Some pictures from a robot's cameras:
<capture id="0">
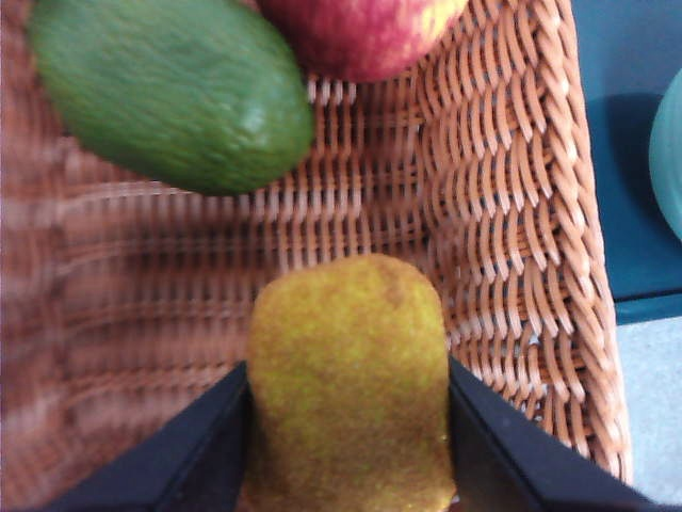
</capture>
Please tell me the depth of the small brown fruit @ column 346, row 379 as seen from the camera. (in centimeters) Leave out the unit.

9

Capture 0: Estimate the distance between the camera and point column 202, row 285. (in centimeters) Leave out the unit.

17

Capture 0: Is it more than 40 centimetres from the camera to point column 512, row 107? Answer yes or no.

No.

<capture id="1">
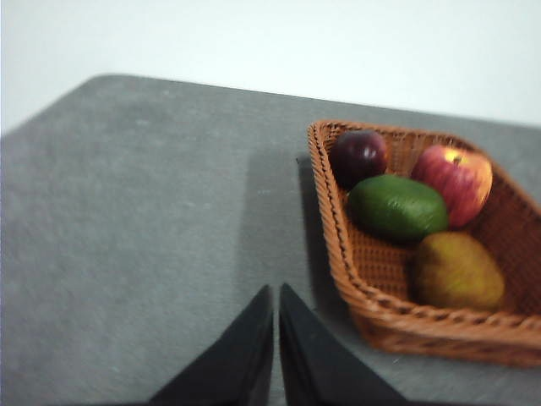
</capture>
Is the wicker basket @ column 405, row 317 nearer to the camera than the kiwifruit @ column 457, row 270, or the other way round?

wicker basket

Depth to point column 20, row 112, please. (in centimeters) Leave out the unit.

69

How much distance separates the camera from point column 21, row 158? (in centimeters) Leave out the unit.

39

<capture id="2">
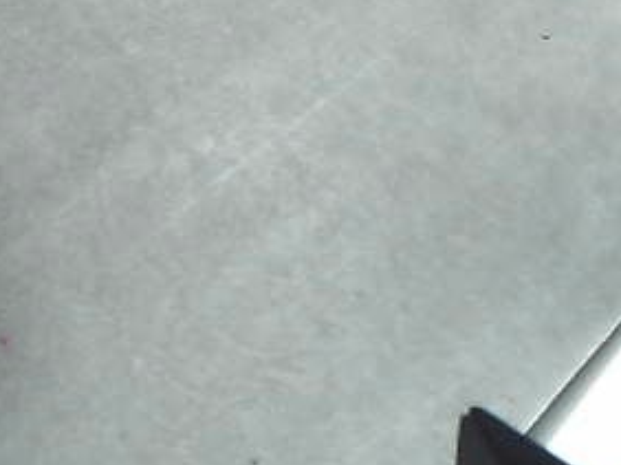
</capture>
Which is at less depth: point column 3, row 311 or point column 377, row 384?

point column 3, row 311

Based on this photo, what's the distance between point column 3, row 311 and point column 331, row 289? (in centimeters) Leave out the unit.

12

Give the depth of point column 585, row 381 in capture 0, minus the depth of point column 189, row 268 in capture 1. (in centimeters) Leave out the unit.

-15

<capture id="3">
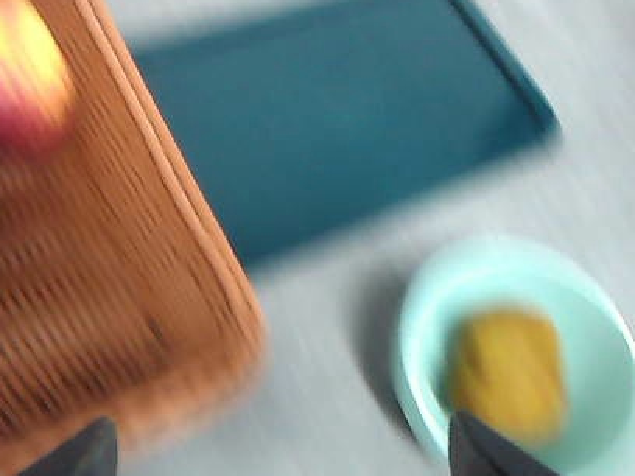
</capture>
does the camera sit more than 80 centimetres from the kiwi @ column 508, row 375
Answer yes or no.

No.

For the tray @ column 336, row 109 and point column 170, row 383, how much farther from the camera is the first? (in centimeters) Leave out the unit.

15

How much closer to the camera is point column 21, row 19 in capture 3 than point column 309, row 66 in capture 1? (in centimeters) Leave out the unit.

36

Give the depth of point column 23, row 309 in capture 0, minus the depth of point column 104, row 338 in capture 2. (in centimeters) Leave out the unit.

-18

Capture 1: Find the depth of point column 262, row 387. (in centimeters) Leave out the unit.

10

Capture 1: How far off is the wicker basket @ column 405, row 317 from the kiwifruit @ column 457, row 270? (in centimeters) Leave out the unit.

8

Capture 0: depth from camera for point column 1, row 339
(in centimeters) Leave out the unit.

14

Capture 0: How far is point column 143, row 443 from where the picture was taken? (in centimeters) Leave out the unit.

8

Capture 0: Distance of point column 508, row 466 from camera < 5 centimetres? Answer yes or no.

No.

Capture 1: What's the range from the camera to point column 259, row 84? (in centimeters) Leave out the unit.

68

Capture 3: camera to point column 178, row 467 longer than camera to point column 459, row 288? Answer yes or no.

No.

